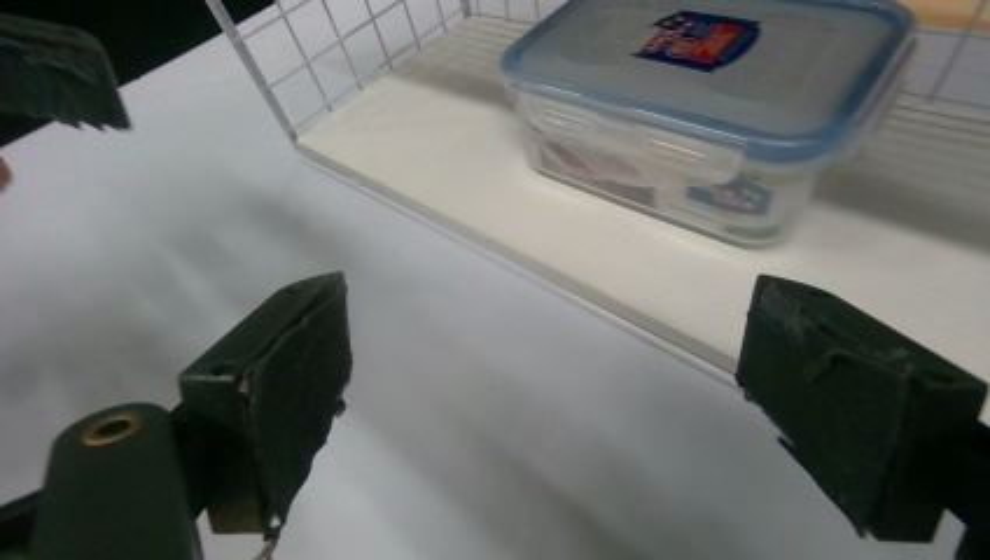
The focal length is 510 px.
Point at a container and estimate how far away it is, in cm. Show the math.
Pixel: (696, 101)
Endpoints: (524, 122), (876, 122)
Size in pixels = 876 - 524 = 352 px
Actual size ≈ 11.3 cm
Depth = focal length × actual size / size in pixels = 510 × 11.3 / 352 = 16.4 cm
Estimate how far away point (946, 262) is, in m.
0.16
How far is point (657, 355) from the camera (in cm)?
17.7
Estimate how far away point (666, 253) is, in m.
0.19
